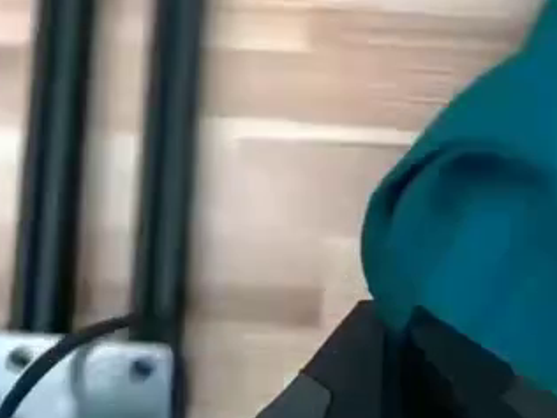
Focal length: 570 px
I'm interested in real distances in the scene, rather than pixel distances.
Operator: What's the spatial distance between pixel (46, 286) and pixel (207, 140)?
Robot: 10.1 cm
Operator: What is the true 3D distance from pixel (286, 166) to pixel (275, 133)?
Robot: 1.7 cm
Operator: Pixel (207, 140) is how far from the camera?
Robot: 28.6 cm
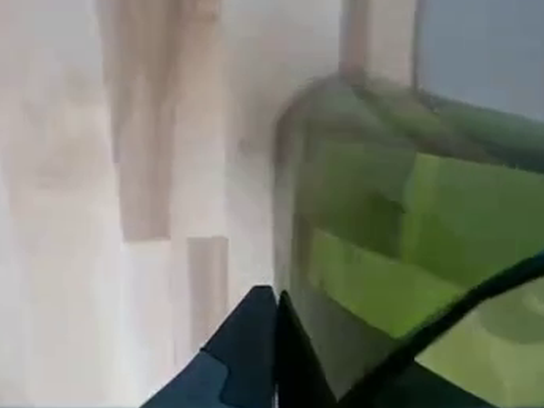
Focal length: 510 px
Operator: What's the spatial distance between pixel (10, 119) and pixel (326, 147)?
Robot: 12.2 cm
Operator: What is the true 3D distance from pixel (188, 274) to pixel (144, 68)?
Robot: 8.8 cm
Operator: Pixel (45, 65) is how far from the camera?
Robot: 18.2 cm
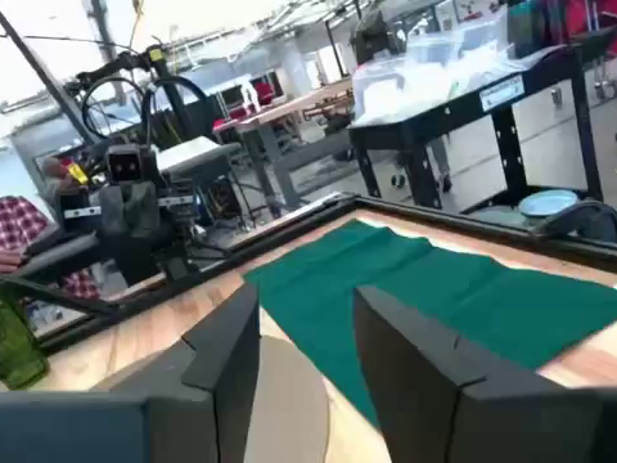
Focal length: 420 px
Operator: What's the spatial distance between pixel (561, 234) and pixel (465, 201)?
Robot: 211.6 cm
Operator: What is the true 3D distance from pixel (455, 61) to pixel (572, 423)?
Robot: 136.0 cm
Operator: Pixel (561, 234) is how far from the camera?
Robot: 45.9 cm
